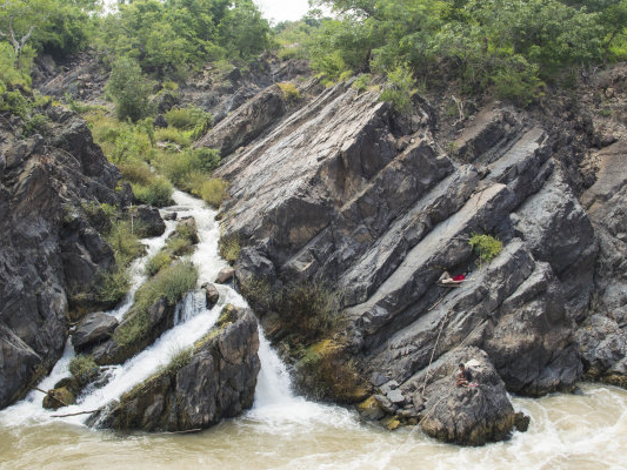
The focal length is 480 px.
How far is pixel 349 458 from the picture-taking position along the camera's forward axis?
35.3ft

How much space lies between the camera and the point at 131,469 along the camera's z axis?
384 inches

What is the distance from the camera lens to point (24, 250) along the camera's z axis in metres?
14.0

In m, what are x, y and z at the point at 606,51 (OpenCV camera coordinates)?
(14.85, -9.34, 24.77)

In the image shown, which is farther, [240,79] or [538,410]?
[240,79]

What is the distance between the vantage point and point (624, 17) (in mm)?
25065

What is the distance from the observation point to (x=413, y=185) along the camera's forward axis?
57.3ft

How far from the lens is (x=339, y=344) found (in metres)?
14.6

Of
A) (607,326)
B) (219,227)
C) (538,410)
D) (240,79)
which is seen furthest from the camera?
(240,79)

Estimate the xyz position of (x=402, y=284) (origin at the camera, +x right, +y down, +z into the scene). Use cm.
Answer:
(282, 158, 1522)

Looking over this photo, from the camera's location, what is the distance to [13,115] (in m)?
16.2

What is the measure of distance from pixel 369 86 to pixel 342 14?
6219 millimetres

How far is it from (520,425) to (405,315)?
4.44 meters

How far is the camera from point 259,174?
69.4 feet

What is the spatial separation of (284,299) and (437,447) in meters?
6.49

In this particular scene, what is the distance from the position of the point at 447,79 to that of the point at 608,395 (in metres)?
15.3

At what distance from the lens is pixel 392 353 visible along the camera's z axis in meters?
14.4

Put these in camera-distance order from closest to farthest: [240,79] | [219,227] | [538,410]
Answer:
[538,410] < [219,227] < [240,79]

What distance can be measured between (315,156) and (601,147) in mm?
12868

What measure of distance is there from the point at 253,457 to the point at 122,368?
503cm

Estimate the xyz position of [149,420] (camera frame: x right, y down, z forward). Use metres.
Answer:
(-4.06, 4.60, 11.74)

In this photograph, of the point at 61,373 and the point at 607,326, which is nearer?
the point at 61,373

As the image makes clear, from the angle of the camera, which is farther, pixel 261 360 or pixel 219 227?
pixel 219 227
